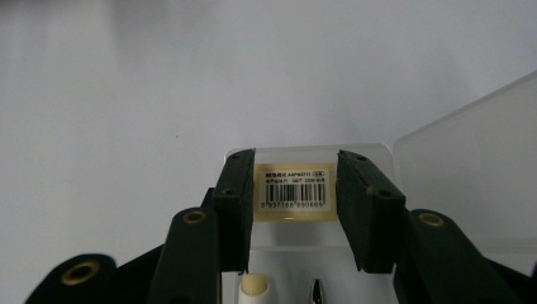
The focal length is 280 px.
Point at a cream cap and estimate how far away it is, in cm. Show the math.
Position in the image: (253, 288)
Edge pixels: (238, 288), (269, 288)
Apparent size = 269 - 238 = 31 px
Real size ~ 1.3 cm
Depth = focal length * real size / apparent size = 280 * 1.3 / 31 = 11.7 cm
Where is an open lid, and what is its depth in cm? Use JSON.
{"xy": [467, 171], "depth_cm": 12.9}
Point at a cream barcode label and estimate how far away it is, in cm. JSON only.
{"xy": [295, 193], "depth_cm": 9.1}
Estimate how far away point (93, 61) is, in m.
0.181
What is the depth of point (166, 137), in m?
0.155
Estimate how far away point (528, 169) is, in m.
0.126
